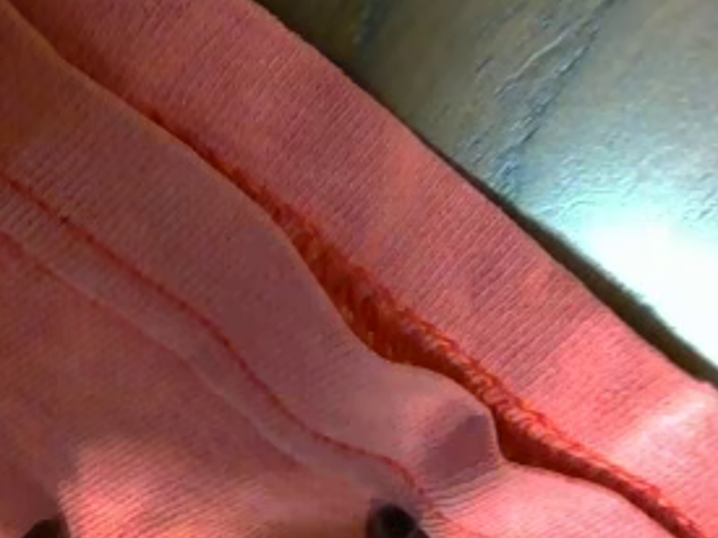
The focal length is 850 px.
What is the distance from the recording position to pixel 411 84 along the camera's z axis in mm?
76

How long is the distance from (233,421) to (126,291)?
0.017m

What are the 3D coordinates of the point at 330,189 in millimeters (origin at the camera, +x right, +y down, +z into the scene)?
(-3, -7, 77)

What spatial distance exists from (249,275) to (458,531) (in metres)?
0.037

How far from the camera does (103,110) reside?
71mm

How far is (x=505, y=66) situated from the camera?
7.5cm

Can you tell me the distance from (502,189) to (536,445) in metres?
0.027

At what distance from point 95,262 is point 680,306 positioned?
56 millimetres

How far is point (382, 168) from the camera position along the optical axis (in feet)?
0.252

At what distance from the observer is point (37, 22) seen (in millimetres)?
69

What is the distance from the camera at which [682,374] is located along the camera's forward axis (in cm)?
8.8

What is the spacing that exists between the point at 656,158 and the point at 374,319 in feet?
0.094

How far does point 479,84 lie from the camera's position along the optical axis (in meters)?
0.076

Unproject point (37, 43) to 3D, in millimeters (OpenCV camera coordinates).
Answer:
(-27, -19, 69)

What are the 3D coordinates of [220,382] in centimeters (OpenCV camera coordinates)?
(-1.4, 1.1, 8.2)

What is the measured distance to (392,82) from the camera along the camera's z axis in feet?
0.248

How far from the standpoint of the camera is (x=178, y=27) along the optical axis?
71 millimetres

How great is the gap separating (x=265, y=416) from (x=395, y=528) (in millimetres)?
19
